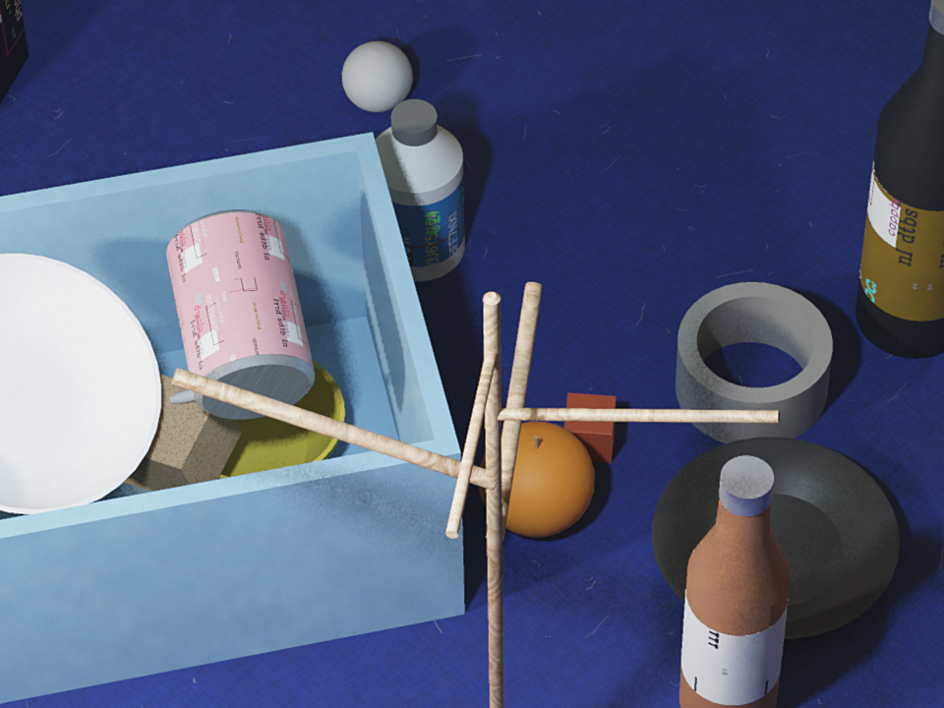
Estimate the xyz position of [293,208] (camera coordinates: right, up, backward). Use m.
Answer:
(-0.114, 0.093, -2.177)

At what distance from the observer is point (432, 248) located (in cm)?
227.5

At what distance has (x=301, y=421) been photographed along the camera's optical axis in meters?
1.751

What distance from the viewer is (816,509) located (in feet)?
7.130

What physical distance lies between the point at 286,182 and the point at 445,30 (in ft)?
1.080

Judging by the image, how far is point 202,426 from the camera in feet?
6.898

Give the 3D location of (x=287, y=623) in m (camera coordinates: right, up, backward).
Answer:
(-0.114, -0.167, -2.097)

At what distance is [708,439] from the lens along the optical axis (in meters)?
2.214

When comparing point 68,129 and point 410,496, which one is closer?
point 410,496

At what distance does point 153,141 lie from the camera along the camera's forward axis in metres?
2.382

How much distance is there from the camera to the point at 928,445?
2209 mm

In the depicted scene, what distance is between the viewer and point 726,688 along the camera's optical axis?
2027mm

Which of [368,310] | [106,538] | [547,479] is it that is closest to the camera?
[106,538]

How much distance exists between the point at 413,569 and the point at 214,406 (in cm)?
15.9

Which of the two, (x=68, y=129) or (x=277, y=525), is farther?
(x=68, y=129)

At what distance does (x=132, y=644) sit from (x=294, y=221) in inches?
11.80

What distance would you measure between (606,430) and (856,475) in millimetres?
163
